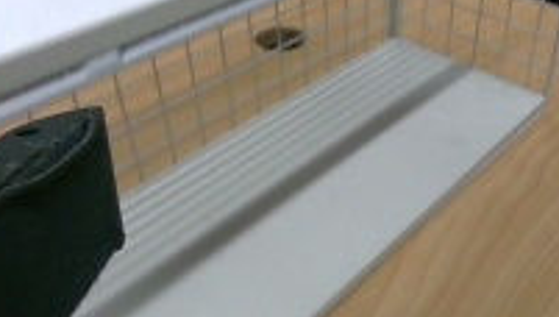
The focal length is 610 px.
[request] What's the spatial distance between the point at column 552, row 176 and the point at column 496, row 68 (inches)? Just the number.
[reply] 5.8
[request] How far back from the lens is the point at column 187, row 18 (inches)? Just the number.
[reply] 7.7
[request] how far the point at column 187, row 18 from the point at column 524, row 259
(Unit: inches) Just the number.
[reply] 10.1
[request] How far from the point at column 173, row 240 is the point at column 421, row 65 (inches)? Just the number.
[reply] 10.2
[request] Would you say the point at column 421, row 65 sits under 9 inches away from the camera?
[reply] Nope.
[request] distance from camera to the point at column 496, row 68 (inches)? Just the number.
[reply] 20.3
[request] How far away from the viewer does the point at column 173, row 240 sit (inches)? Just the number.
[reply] 14.5
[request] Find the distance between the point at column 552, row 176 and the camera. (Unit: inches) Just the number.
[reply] 15.8
